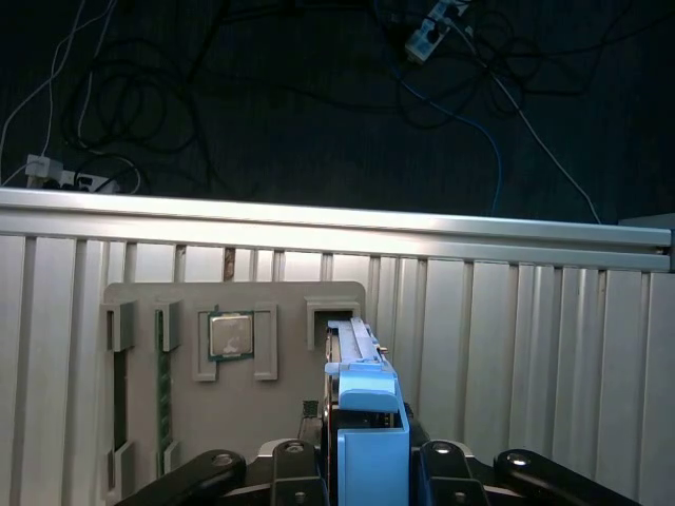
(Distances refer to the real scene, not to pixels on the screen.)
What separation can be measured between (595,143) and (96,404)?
1.375 m

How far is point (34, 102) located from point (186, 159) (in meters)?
0.445

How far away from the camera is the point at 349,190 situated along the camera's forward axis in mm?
1177

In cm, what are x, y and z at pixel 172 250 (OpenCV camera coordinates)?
(-13.5, -0.7, 33.9)

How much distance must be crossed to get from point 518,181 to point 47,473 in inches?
48.07

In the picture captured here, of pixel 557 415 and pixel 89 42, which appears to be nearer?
pixel 557 415

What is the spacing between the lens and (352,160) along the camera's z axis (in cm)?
117.8

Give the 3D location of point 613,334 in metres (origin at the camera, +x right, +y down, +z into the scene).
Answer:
(0.240, 0.066, 0.360)

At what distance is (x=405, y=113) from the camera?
1.187m

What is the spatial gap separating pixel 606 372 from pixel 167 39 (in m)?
1.280

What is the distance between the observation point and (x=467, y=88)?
119.5 cm

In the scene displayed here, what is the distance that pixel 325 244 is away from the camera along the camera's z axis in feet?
1.136

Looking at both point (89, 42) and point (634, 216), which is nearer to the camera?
point (89, 42)

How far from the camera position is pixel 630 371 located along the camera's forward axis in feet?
1.183

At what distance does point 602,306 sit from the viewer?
0.362 meters

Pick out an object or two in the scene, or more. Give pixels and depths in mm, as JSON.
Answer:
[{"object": "grey tray", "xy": [281, 300], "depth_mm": 334}, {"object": "ribbed tabletop", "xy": [528, 337], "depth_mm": 356}, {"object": "disk", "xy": [369, 415], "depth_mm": 124}, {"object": "chip", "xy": [231, 335], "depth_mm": 324}]

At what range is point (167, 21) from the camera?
3.775 ft

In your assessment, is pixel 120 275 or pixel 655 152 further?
pixel 655 152
